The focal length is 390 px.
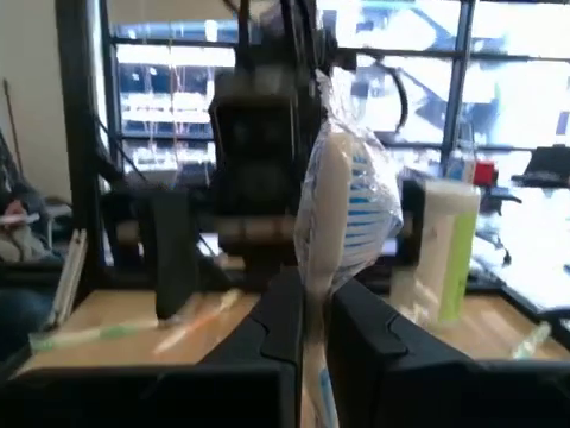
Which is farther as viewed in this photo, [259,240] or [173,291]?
[259,240]

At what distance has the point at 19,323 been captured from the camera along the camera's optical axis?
108.1 centimetres

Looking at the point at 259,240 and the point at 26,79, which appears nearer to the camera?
the point at 259,240

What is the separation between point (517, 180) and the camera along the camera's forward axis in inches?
94.62

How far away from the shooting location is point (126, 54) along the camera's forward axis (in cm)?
343.9

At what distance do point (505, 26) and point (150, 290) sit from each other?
13.217 ft

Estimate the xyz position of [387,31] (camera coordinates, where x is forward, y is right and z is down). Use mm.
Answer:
(3460, 927, -1649)

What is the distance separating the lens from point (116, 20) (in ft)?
11.07

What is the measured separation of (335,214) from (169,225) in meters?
0.14

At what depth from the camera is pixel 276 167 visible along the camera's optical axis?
222mm

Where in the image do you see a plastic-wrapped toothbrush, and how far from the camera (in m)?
(340, 195), 0.075 m

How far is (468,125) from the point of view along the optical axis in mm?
3679

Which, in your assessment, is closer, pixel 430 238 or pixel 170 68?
pixel 430 238

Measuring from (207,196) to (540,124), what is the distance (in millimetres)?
4324

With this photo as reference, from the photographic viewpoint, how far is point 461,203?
0.53 metres

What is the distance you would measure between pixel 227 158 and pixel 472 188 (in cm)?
45.9

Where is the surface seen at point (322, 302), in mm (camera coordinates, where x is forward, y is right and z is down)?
(88, 9, 20)

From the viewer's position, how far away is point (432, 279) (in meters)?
0.56
